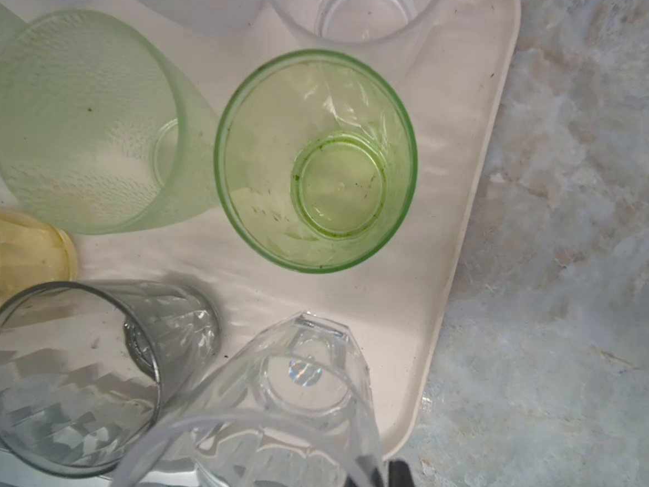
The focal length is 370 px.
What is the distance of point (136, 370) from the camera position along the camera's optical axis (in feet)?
0.774

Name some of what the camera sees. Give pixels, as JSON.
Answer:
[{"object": "clear glass", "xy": [276, 428]}, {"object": "grey glass", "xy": [68, 377]}, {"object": "green glass", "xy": [317, 164]}]

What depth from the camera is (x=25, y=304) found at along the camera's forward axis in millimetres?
169

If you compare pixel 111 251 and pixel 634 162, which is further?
pixel 111 251

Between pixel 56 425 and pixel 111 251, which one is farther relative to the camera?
pixel 111 251

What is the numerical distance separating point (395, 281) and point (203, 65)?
155mm

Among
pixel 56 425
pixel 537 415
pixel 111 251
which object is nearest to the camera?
pixel 56 425

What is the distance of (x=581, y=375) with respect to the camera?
0.197m

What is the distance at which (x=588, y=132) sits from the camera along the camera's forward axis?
194 mm

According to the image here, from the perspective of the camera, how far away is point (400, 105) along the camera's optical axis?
5.20 inches

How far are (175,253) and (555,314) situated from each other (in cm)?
22.4

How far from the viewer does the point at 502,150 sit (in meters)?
0.202

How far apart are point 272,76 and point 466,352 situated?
0.553ft

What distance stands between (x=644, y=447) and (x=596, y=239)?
0.402ft

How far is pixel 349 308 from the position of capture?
0.217m

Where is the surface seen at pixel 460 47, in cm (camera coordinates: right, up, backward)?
(7.5, 9.9, -20.1)

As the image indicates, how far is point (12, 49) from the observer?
153 mm

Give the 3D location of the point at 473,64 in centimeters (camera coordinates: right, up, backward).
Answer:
(8.2, 9.1, -20.0)
